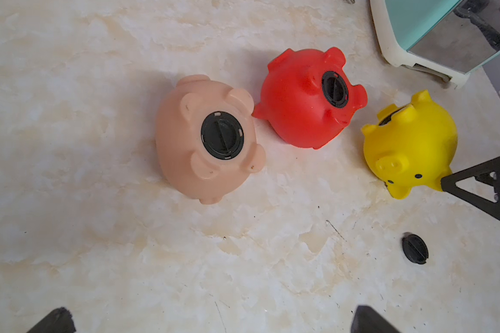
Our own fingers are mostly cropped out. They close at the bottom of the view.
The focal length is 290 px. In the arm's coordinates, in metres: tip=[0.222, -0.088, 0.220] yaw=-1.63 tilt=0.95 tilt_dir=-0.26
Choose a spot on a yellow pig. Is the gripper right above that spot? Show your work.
Yellow pig: pixel (411, 142)
Going straight down, the gripper lands at: (152, 316)
Error right in the image ≈ 0.298 m
Error up in the image ≈ 0.180 m
Image right, in the arm's axes = (cos(yaw), sin(yaw)) = (cos(-1.63), sin(-1.63)) = (-0.059, -0.998)
Image up, in the arm's axes = (-sin(yaw), cos(yaw)) = (0.998, -0.059)
Move = error right × image right + error up × image up = 0.298 × (-0.059, -0.998) + 0.180 × (0.998, -0.059) = (0.162, -0.308) m
New position = tip + move = (0.222, -0.088) + (0.162, -0.308) = (0.384, -0.396) m
Length of the move = √(0.162² + (-0.308)²) = 0.348 m
Lined up (within 0.02 m)? 0.348 ≥ 0.02, so no
